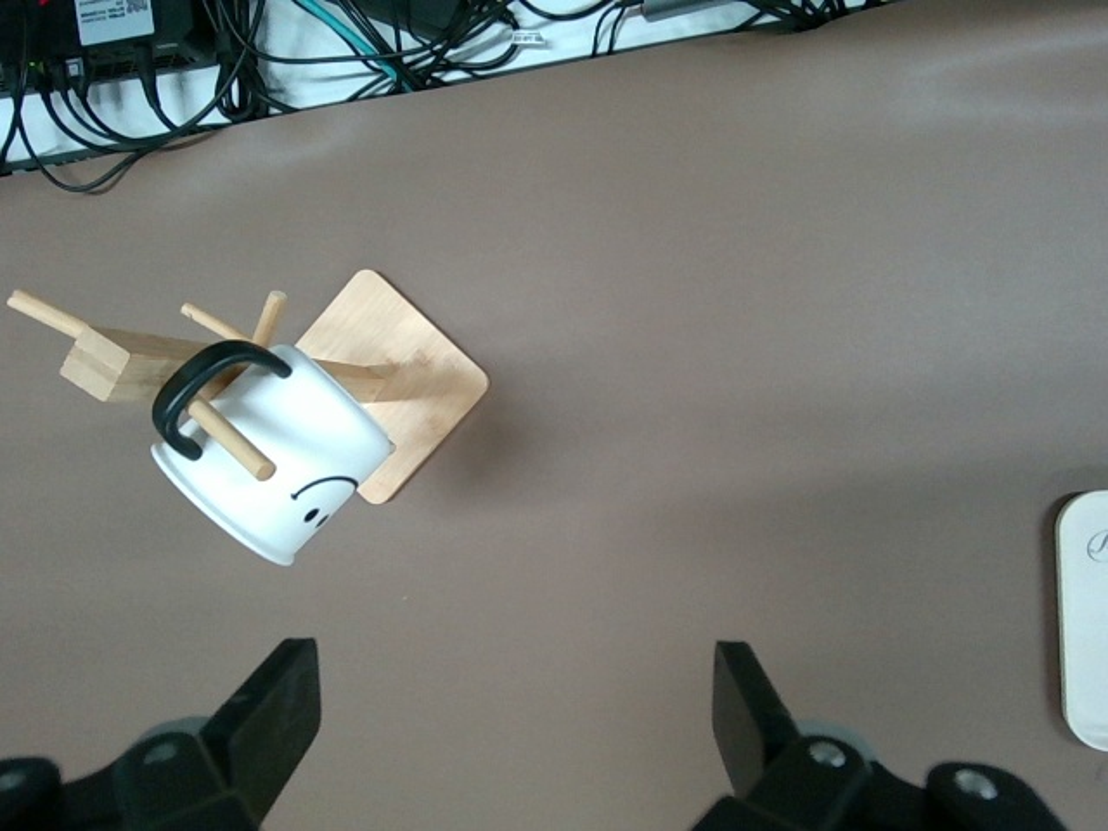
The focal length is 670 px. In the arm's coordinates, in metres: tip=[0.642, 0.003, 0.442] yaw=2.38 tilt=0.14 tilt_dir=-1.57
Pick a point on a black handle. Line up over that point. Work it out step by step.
Black handle: at (220, 355)
Spot straight below the gripper: (597, 496)
Offset right in the image ≈ -0.156 m
Offset up in the image ≈ 0.097 m
Image right, in the arm's axes = (cos(yaw), sin(yaw)) = (cos(2.38), sin(2.38)) = (-0.724, 0.690)
Image up, in the arm's axes = (-sin(yaw), cos(yaw)) = (-0.690, -0.724)
Move = offset right × image right + offset up × image up = -0.156 × (-0.724, 0.690) + 0.097 × (-0.690, -0.724) = (0.046, -0.178) m
New position = tip + move = (0.642, 0.003) + (0.046, -0.178) = (0.688, -0.175) m
Length of the move = √(0.046² + (-0.178)²) = 0.184 m
Lined up before the move (within 0.02 m)? 0.184 ≥ 0.02, so no
